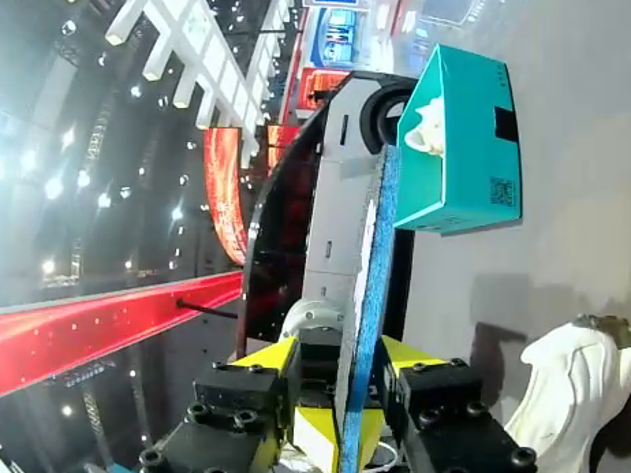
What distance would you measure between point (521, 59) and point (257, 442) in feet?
1.869

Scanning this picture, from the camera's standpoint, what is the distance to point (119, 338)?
470.7 cm

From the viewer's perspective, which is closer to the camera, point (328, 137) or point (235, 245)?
point (328, 137)

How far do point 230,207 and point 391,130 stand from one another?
4.884 metres

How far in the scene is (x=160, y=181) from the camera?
5845 mm

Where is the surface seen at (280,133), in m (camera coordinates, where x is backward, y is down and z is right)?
(-6.745, -2.511, -0.877)

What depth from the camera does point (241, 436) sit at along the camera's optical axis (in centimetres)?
6.4

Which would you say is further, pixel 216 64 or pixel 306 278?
pixel 216 64

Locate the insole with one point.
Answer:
(366, 274)

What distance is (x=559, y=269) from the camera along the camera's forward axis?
0.265m

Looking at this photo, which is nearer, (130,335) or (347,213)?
(347,213)

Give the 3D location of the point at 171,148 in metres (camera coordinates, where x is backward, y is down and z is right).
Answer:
(-5.910, -2.010, -3.364)

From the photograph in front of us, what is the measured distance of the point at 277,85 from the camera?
7045mm

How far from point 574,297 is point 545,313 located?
59 mm

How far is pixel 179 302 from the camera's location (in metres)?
6.278

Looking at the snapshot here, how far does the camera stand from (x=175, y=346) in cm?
636.6

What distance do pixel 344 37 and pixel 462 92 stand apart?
742.9 centimetres

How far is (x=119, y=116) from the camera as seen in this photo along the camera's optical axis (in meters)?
4.503
